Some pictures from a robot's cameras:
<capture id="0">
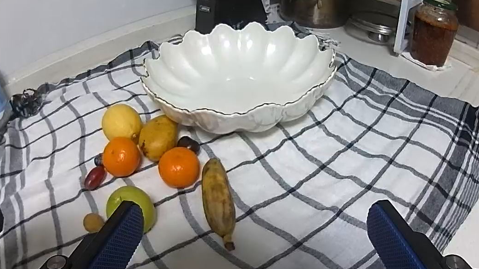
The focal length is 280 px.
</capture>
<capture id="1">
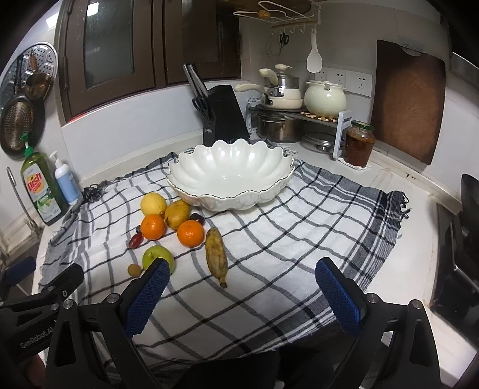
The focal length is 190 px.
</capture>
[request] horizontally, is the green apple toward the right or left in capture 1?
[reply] left
